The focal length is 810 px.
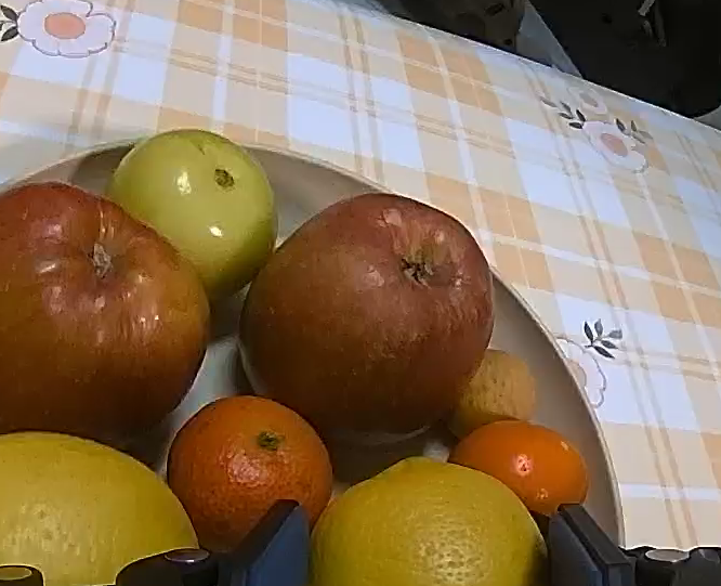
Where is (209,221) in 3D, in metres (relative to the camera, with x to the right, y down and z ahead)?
(-0.037, -0.018, 0.198)

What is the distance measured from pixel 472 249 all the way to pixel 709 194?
10.44 inches

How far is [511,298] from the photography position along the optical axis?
25.0cm

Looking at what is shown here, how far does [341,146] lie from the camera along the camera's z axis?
30.7 centimetres

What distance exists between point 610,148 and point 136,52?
23.4 cm

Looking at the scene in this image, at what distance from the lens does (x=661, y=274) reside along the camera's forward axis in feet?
1.122

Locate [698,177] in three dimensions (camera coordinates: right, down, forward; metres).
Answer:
(0.186, -0.066, 0.418)

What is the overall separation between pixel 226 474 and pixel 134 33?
0.659 ft

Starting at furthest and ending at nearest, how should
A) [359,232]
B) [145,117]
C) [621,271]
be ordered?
1. [621,271]
2. [145,117]
3. [359,232]

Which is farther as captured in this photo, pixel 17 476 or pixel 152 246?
pixel 152 246

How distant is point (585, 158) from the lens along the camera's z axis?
1.233ft

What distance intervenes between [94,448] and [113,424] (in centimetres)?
1.8

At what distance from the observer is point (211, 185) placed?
201mm

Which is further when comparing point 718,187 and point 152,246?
point 718,187

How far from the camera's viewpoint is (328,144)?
11.99 inches

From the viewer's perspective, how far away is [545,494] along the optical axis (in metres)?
0.200

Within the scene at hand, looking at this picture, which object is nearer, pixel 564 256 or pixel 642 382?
pixel 642 382

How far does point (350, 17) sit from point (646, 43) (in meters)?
0.866

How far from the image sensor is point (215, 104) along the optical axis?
292mm

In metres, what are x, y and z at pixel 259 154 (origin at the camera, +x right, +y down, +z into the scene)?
(-0.031, -0.042, 0.243)

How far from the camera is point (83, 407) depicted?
15.2 centimetres

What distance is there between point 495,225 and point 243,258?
0.459 feet

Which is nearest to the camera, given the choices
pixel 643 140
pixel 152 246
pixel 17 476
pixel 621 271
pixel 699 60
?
pixel 17 476
